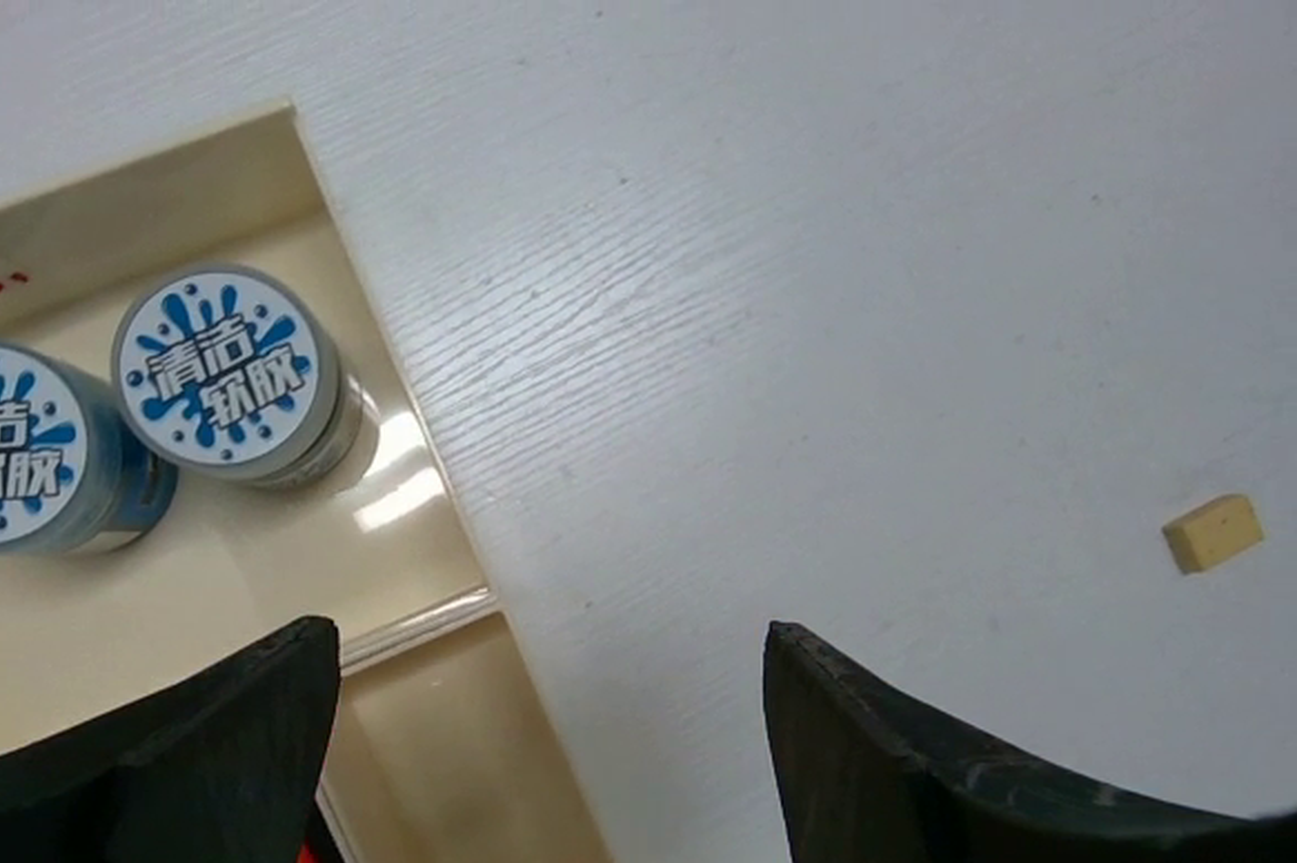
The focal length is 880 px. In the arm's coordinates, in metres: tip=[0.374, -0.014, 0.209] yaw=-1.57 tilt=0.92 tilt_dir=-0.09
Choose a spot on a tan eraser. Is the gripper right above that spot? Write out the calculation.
Tan eraser: pixel (1213, 532)
Spot straight below the gripper: (507, 599)
Error right in the picture ≈ 0.296 m
Error up in the picture ≈ 0.029 m
Picture right, in the arm's axes = (cos(yaw), sin(yaw)) = (cos(-1.57), sin(-1.57)) = (0.001, -1.000)
Picture up, in the arm's axes = (-sin(yaw), cos(yaw)) = (1.000, 0.001)
Move = error right × picture right + error up × picture up = 0.296 × (0.001, -1.000) + 0.029 × (1.000, 0.001) = (0.029, -0.296) m
New position = tip + move = (0.374, -0.014) + (0.029, -0.296) = (0.403, -0.310) m
Distance to move = √(0.029² + (-0.296)²) = 0.297 m
Lined up (within 0.02 m)? 0.297 ≥ 0.02, so no
